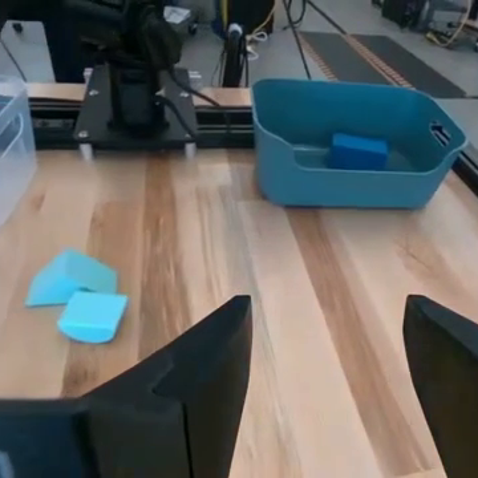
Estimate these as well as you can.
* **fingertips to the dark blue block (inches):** 15.6
